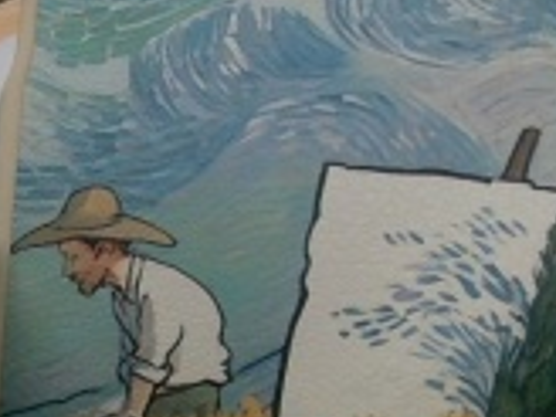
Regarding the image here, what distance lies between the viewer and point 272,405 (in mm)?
80

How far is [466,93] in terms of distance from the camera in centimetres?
8.8

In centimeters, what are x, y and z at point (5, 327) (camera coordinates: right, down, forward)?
(-3.1, 1.3, 8.0)

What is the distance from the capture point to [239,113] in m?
0.085

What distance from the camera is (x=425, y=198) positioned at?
0.085m

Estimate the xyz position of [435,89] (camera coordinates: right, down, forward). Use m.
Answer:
(0.018, -0.014, 0.088)

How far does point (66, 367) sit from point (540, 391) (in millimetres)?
52

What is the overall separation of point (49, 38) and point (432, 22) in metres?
0.046

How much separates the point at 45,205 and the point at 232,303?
0.079ft

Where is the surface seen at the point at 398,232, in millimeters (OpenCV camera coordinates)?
(13, 3, 84)

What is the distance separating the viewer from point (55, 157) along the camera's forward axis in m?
0.084

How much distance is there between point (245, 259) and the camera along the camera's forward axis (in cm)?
8.2

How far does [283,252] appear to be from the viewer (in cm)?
8.3

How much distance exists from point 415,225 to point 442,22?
0.98 inches

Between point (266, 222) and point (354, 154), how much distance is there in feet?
0.042

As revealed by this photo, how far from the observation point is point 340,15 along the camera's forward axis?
8.9cm

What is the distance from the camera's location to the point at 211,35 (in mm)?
87
